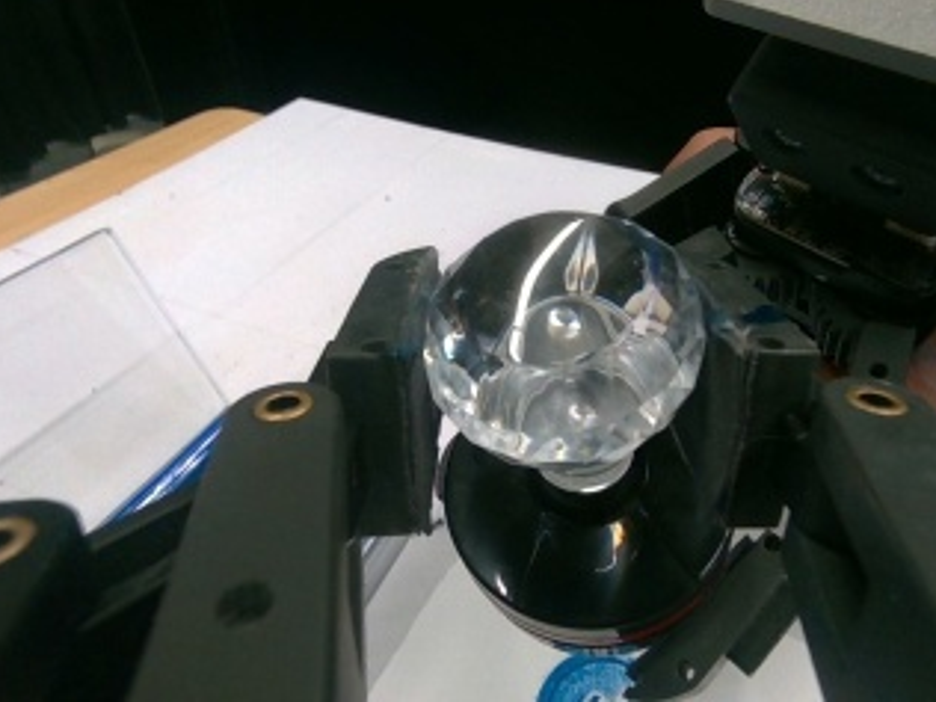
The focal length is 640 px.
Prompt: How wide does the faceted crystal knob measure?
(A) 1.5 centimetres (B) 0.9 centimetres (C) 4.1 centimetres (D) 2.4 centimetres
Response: C

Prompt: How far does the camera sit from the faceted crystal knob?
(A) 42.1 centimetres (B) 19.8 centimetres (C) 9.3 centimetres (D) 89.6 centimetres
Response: C

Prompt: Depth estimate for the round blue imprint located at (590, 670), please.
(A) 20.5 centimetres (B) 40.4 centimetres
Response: A

